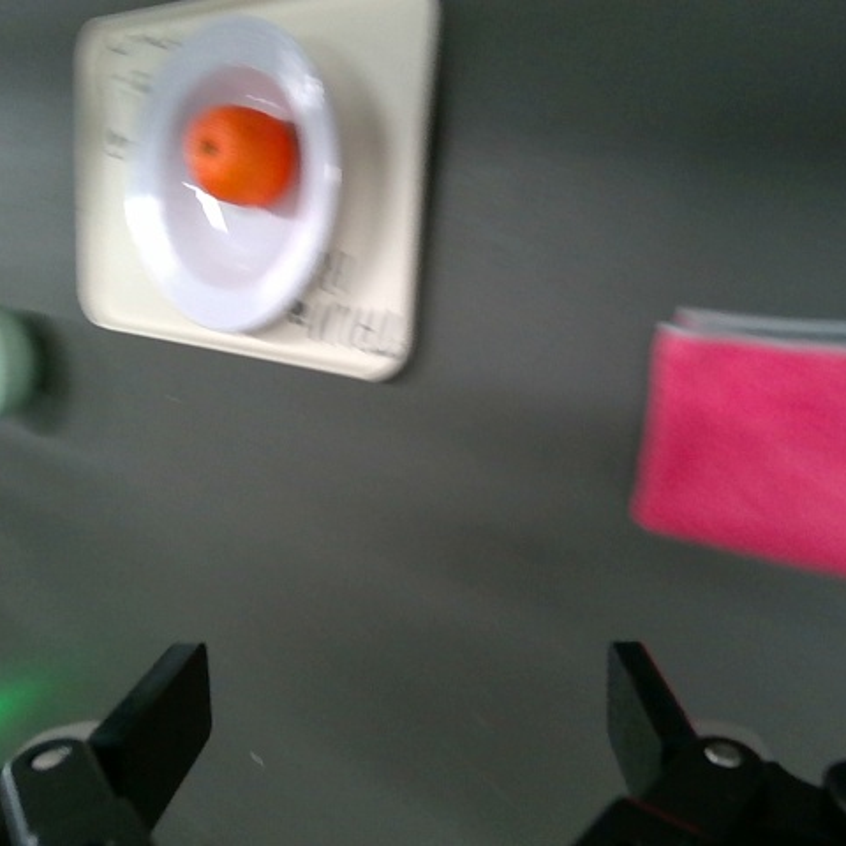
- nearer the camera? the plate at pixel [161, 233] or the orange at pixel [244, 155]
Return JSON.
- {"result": "orange"}
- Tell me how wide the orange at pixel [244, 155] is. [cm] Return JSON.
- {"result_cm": 8.1}
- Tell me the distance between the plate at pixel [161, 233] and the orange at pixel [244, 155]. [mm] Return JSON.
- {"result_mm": 163}
